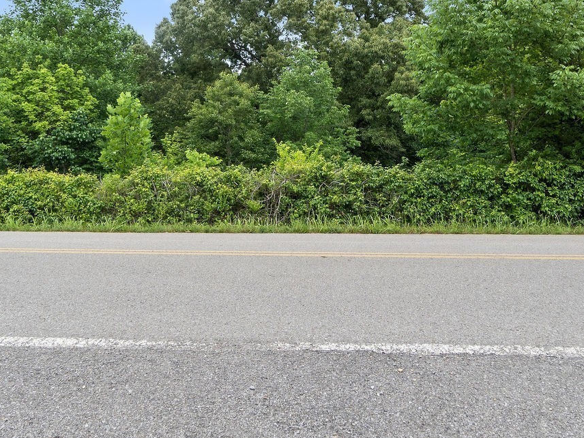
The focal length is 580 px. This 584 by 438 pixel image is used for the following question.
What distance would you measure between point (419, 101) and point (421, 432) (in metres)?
10.4

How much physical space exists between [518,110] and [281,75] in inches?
863

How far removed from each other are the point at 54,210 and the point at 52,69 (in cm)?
2212

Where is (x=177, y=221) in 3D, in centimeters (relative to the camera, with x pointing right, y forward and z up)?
(-214, 1122, 5)

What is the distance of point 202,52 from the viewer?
35.9 metres

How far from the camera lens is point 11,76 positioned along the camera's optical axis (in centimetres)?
2883

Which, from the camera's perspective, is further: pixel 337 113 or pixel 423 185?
pixel 337 113

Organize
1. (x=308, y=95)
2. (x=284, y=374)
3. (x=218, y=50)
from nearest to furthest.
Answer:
(x=284, y=374)
(x=308, y=95)
(x=218, y=50)

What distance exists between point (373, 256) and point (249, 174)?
15.6 feet

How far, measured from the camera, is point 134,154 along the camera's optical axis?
23460 mm

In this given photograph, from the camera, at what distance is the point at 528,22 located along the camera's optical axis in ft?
34.2

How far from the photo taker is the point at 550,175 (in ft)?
35.1

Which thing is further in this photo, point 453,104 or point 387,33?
point 387,33

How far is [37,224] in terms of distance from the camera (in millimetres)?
11377

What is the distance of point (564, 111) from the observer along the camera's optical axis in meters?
10.6

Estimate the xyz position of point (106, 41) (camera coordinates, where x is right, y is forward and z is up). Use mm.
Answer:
(-10658, 32666, 10443)

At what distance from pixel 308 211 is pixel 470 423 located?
26.9 ft

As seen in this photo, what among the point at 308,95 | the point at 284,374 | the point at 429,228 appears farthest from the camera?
the point at 308,95

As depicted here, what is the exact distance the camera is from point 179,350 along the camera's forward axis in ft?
13.0

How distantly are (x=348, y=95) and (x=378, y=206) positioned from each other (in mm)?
23004

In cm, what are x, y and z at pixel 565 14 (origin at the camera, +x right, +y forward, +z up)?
(535, 1047, 400)

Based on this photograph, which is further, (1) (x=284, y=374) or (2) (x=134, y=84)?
(2) (x=134, y=84)

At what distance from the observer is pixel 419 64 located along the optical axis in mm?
12360
